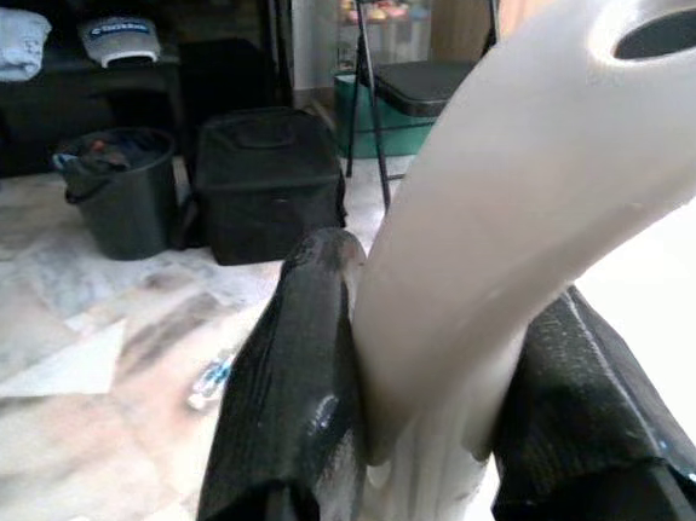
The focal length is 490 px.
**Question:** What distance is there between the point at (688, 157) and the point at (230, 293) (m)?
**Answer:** 1.193m

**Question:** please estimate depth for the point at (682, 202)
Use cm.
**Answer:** 6.6cm

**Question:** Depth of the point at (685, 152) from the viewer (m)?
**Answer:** 0.062m

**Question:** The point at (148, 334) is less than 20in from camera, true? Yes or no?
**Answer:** no

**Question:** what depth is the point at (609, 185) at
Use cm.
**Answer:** 6.6cm

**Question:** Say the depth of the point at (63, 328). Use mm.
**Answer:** 1108mm

